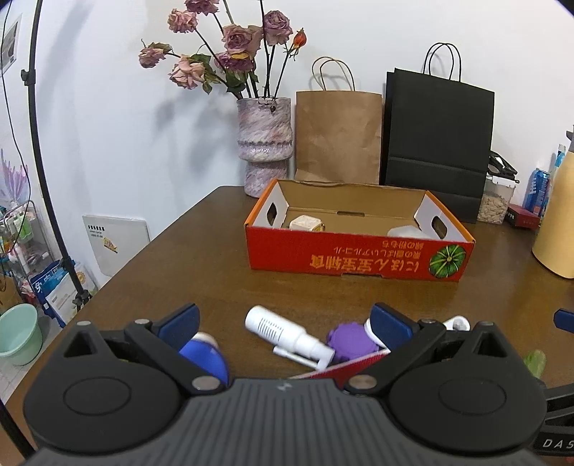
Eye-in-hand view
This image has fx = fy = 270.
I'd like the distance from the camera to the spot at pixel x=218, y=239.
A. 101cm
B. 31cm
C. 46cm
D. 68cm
C
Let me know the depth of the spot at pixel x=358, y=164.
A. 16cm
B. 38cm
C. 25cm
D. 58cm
D
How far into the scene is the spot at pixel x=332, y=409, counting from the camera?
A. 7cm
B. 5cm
B
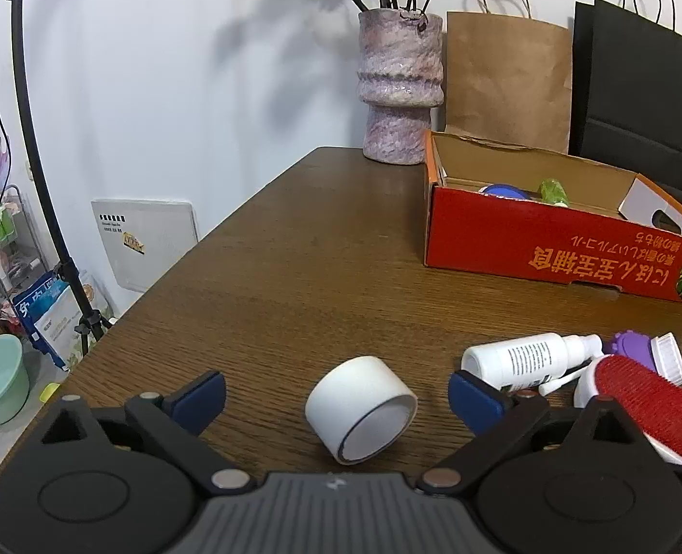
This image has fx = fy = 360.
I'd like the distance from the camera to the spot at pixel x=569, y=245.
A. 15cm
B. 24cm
B
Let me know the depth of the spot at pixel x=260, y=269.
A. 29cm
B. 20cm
A
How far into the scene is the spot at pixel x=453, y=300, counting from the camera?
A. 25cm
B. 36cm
A
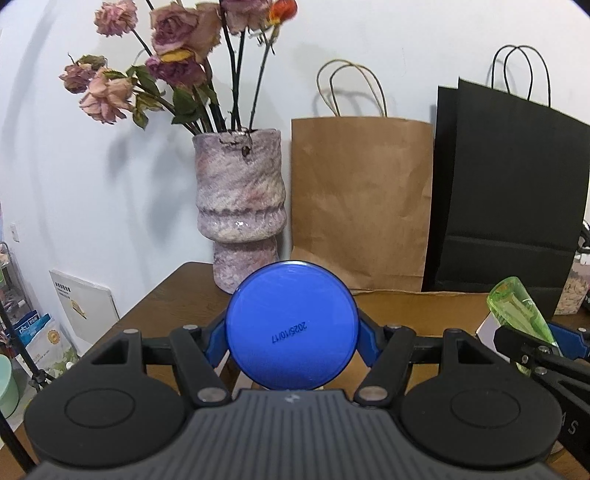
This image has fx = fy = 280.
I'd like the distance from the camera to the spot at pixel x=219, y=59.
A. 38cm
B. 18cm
A
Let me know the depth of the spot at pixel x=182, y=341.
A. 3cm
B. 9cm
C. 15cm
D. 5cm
B
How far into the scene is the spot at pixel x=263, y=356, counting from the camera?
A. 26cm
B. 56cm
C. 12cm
C
